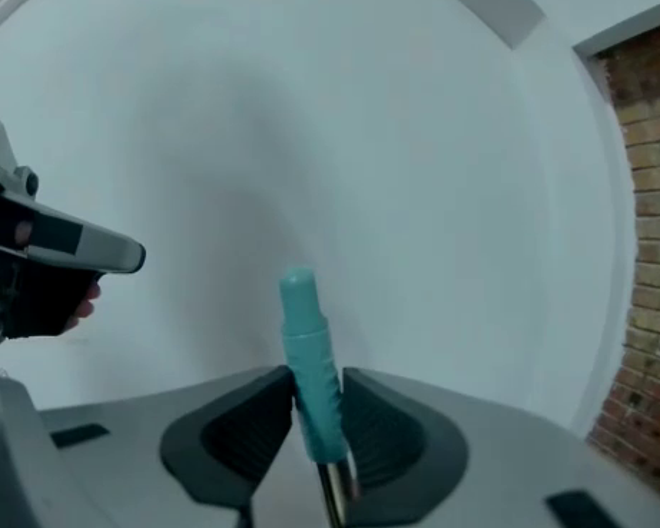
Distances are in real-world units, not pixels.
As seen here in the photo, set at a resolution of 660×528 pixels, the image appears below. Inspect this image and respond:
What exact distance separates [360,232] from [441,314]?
0.201 meters

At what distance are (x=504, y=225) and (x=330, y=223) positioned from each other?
13.71 inches

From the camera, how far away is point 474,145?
0.326 m

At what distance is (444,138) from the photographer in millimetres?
312

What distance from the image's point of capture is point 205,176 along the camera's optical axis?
0.251 metres

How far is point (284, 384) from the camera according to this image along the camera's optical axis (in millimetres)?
95

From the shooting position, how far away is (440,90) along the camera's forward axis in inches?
11.91

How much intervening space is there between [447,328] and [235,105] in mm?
489

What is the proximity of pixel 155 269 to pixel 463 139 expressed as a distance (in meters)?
0.539

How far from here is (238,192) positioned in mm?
262

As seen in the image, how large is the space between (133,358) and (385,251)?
0.432 meters

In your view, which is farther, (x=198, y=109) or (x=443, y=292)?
(x=443, y=292)

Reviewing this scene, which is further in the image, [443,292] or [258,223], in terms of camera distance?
[443,292]

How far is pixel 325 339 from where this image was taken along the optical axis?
101 millimetres

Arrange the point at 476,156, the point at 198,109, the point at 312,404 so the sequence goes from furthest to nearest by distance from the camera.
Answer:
the point at 476,156, the point at 198,109, the point at 312,404

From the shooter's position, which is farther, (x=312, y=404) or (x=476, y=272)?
(x=476, y=272)

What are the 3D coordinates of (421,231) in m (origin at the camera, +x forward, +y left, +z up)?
(0.319, -0.142, 0.050)

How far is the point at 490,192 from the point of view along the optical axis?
34.1 centimetres

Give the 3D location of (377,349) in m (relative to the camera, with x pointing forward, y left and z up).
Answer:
(0.325, -0.075, -0.135)

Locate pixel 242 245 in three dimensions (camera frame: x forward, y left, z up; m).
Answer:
(0.271, 0.115, 0.024)

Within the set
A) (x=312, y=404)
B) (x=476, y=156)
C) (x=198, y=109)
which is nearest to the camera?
(x=312, y=404)

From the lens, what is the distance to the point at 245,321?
282mm

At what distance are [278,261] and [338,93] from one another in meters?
0.265
